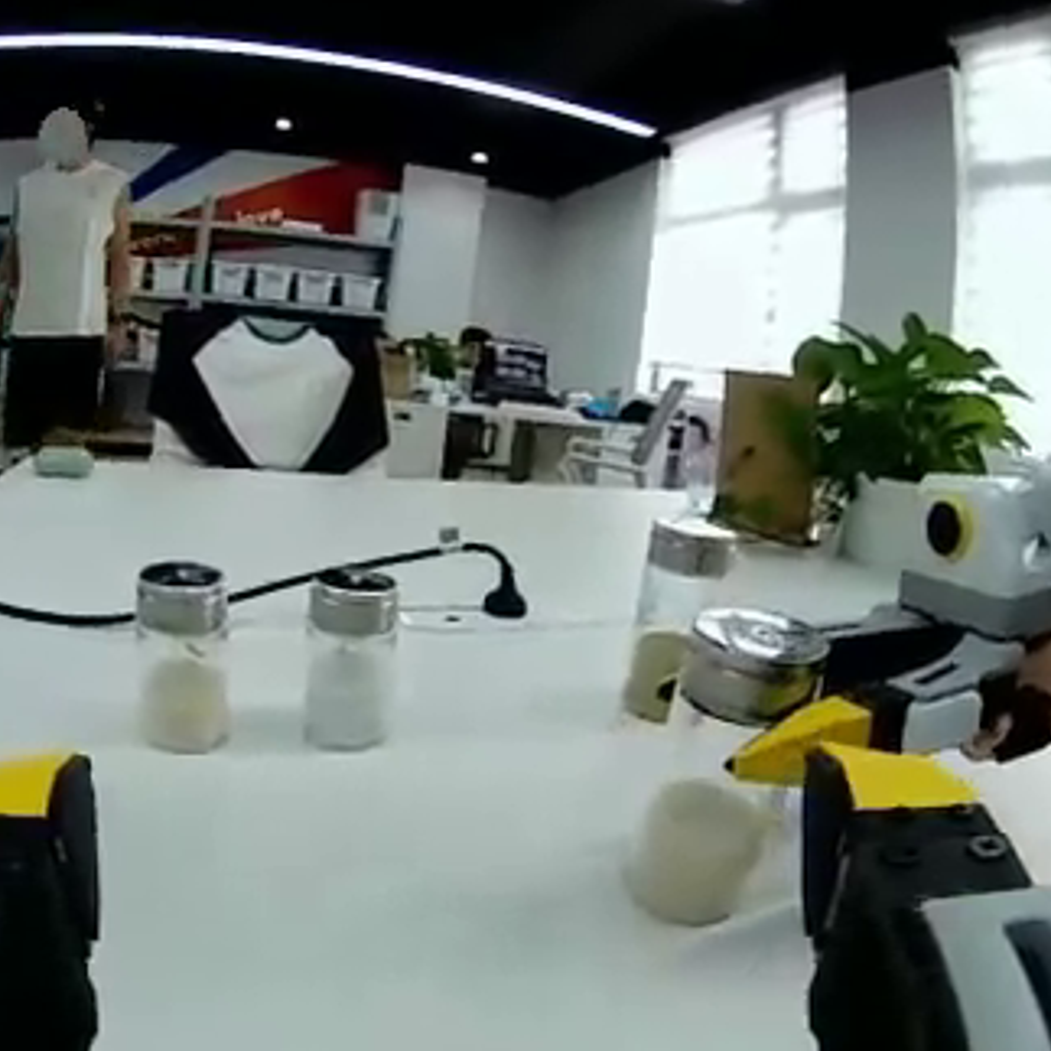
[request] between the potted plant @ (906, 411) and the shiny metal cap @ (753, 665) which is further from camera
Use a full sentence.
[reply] Comparing the shiny metal cap @ (753, 665) and the potted plant @ (906, 411), the more distant object is the potted plant.
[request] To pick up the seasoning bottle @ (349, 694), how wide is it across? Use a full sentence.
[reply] A grasp on the seasoning bottle @ (349, 694) requires a jaw opening of about 4.2 cm.
